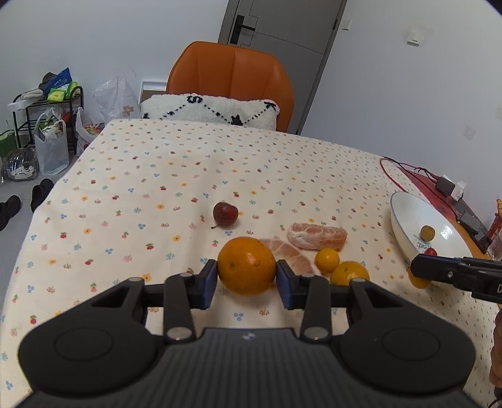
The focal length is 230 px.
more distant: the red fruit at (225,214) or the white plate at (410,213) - the white plate
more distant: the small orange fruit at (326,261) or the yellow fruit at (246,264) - the small orange fruit
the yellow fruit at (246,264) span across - 1.4 inches
